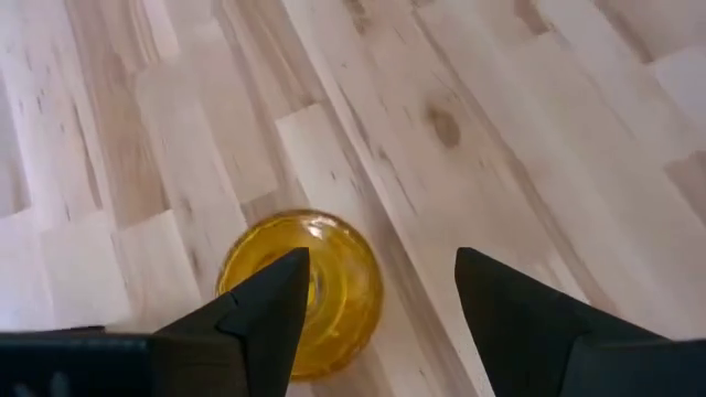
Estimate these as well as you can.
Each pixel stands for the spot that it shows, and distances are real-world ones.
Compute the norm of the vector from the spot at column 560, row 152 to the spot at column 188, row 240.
Roughly 26.1 cm
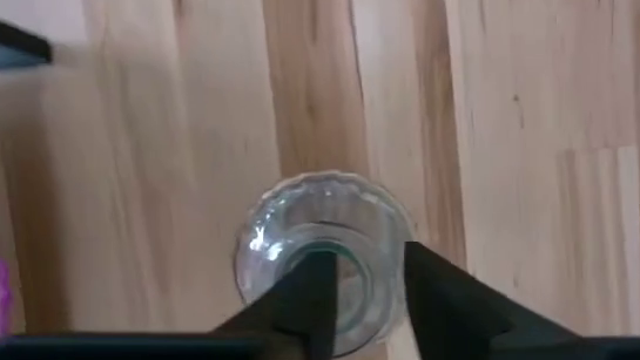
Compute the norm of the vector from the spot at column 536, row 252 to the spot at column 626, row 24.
Roughly 10.7 cm
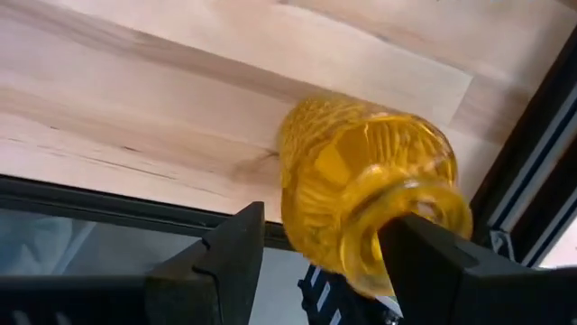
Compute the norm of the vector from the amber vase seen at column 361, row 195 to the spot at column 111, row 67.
Roughly 14.0 cm
